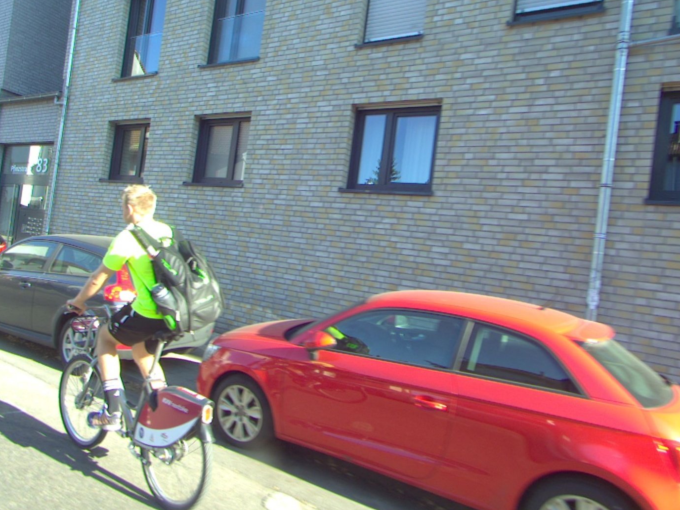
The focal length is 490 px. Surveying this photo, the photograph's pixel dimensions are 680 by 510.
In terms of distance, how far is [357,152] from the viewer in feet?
24.6

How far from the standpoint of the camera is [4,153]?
12707 mm

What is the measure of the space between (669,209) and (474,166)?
210 centimetres

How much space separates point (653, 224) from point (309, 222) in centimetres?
432

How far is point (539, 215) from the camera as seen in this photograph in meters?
6.03

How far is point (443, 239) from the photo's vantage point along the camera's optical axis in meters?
6.54

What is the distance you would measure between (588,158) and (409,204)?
85.2 inches

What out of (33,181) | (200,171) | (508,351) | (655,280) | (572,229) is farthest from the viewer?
(33,181)

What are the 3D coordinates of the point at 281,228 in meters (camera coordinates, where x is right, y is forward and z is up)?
(-0.94, 7.77, 0.40)

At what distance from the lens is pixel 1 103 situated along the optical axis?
40.4 feet

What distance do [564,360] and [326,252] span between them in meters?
4.64

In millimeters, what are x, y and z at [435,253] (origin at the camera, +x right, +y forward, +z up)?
(1245, 6576, 14)

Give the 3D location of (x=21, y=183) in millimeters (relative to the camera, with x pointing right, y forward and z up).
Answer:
(-8311, 12107, 1809)

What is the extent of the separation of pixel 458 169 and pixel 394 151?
1185 millimetres

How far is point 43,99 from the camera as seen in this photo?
37.2 feet

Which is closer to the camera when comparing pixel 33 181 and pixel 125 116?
pixel 125 116

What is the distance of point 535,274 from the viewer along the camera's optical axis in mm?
5990

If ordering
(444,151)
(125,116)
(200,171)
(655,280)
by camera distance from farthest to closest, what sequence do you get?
1. (125,116)
2. (200,171)
3. (444,151)
4. (655,280)

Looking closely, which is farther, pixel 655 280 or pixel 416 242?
pixel 416 242

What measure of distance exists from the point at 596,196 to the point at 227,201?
5.53 meters

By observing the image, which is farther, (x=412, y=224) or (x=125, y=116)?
(x=125, y=116)

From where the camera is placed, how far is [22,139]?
12.0m

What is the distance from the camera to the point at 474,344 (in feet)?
10.8
